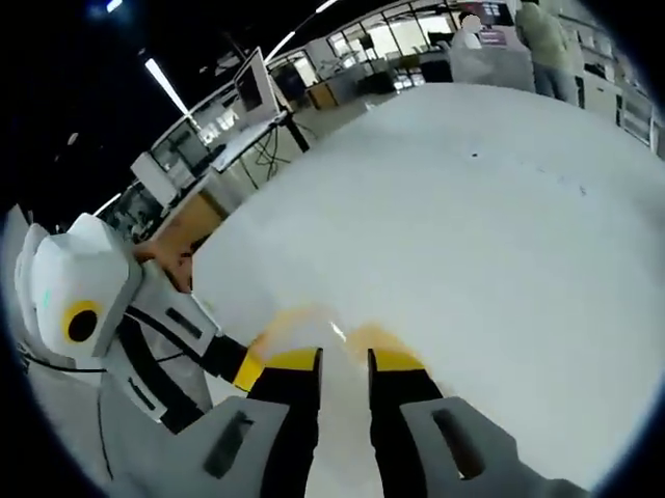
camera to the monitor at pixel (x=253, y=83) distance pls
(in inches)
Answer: 21.3
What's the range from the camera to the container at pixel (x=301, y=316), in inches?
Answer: 10.6
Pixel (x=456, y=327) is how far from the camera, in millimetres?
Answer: 182
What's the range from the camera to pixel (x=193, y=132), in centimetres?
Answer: 335.1
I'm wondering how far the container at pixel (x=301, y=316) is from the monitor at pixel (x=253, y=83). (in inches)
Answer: 29.8
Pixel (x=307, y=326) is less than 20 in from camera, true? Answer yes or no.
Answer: Yes
